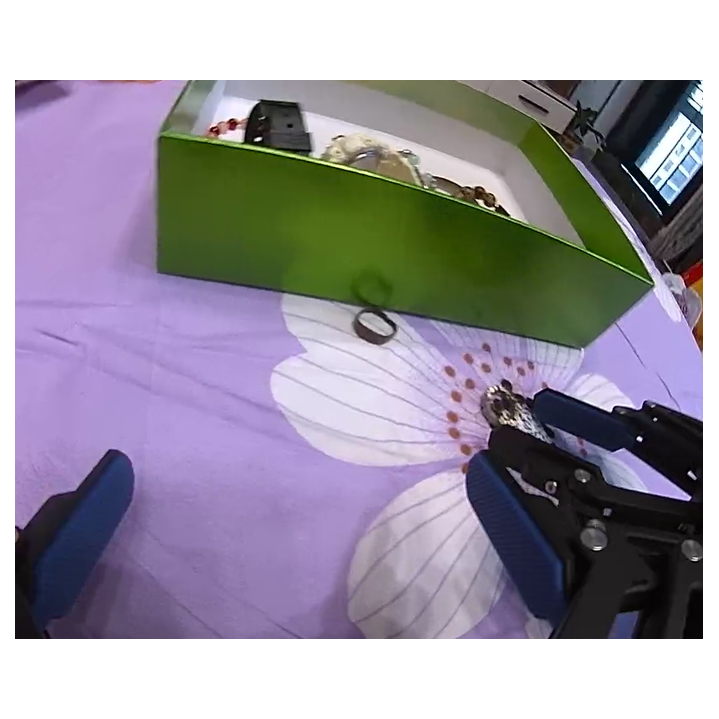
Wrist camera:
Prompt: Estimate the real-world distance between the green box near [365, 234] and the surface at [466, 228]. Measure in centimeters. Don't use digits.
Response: Four centimetres

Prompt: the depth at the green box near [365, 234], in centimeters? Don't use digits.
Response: Sixteen centimetres

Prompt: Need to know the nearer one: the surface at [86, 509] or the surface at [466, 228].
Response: The surface at [86, 509]

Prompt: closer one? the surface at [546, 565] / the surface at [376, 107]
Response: The surface at [546, 565]

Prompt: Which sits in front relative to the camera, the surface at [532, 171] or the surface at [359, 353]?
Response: The surface at [359, 353]

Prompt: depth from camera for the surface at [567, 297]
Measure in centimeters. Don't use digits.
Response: Twenty-one centimetres

